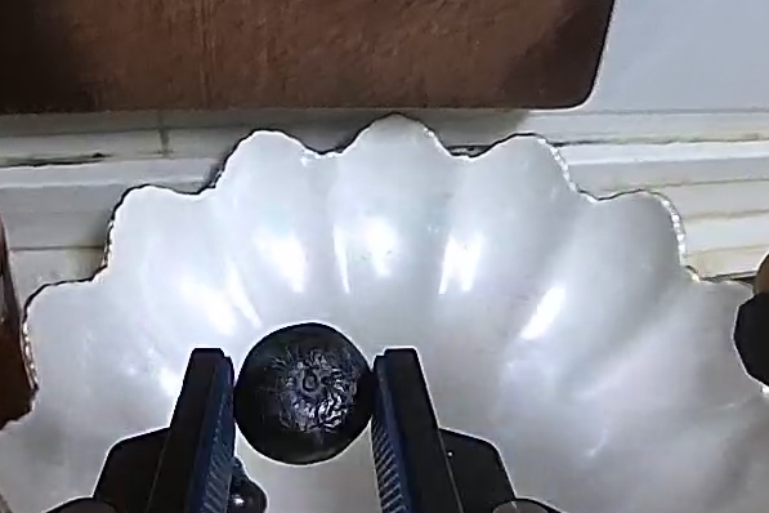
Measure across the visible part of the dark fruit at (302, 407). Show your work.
True span ≈ 2.2 cm
Edges: (302, 324), (302, 463)
Span in the image = 463 − 324 = 139 px
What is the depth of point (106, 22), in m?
0.29
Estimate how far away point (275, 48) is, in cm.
30.2
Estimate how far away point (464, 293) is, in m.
0.35
